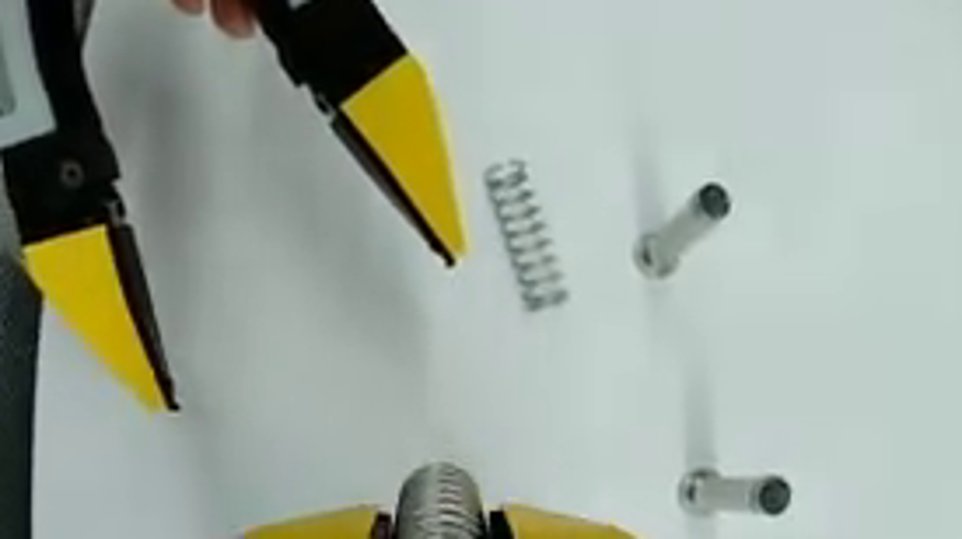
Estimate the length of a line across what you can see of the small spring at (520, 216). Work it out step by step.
Real span ≈ 5.5 cm
Opposite edges: (503, 162), (548, 305)
Apparent span = √((548 - 503)² + (305 - 162)²) = 150 px
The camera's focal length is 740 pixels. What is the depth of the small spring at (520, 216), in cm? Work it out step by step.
Distance = focal length × real span / apparent span = 740 × 5.5 / 150 = 27.1 cm
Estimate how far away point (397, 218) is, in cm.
26.4
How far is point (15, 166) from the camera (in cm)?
14.3
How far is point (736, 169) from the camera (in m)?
0.271
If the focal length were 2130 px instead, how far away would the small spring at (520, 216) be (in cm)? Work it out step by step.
Distance = focal length × real span / apparent span = 2130 × 5.5 / 150 = 78.1 cm
